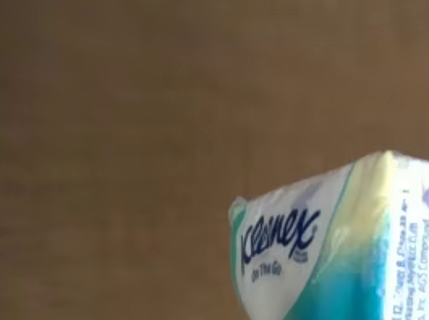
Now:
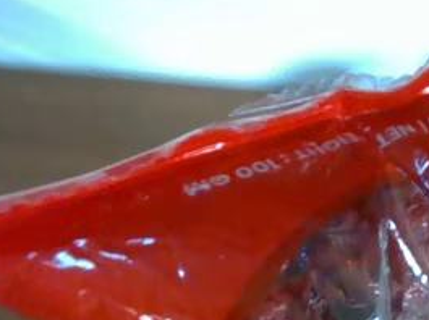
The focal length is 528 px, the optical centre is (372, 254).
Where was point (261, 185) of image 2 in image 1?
moved
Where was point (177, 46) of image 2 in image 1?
out of view
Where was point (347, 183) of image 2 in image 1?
moved
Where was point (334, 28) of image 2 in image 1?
out of view
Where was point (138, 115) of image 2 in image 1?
out of view
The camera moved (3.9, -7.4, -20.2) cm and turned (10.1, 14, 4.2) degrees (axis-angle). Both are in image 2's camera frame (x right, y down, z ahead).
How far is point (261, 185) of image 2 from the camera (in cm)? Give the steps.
Match in image 1: it moved, so can't triangulate
Estimated depth ≈ 10.3 cm
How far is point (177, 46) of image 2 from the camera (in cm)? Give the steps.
Match in image 1: out of view, so can't triangulate
Estimated depth ≈ 50.8 cm
